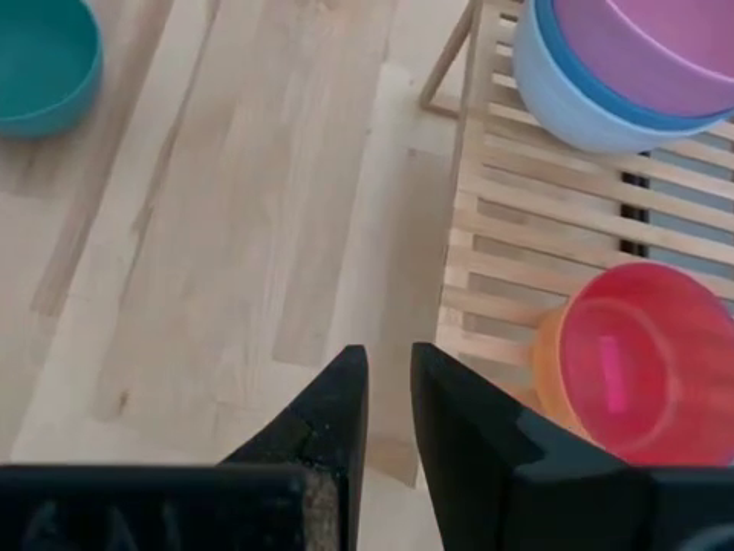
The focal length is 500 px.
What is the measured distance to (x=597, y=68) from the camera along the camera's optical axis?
27.7cm

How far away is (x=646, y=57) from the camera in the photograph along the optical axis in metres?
0.256

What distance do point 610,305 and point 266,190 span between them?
12.64 inches

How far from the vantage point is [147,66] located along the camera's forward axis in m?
0.493

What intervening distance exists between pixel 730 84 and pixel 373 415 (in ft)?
1.134

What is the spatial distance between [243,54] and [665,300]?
0.454 metres

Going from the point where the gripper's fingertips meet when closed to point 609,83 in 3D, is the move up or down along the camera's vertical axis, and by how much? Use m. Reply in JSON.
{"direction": "up", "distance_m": 0.125}

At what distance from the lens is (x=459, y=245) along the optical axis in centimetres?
33.2

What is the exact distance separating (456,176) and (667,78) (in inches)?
5.14

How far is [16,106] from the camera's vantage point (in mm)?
439

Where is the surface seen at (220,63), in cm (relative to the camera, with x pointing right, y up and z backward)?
(-15.4, 22.3, -51.3)

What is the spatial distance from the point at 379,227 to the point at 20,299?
335 millimetres

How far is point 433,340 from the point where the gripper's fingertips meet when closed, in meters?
0.207

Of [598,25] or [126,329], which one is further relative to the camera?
[126,329]

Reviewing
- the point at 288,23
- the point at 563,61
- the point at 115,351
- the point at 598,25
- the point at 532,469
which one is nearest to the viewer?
the point at 532,469

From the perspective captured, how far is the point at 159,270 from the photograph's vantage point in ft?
1.458

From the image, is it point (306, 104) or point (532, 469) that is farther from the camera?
point (306, 104)

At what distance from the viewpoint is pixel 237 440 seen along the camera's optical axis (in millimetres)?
423

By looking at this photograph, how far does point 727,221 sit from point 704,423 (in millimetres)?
172

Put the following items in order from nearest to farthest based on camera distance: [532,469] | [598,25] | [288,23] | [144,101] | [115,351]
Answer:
[532,469]
[598,25]
[115,351]
[144,101]
[288,23]

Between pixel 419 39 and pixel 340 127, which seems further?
pixel 419 39

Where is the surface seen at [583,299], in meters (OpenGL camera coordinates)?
(0.129, -0.014, -0.304)

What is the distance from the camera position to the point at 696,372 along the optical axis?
0.315 metres

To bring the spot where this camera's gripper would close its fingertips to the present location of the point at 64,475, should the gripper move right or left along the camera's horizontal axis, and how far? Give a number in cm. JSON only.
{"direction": "left", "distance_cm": 2.6}

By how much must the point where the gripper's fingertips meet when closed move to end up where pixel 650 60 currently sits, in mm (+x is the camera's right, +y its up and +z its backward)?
(138, 127, -147)

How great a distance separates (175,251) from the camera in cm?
45.2

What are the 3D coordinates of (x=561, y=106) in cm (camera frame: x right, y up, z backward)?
(11.8, 10.3, -30.8)
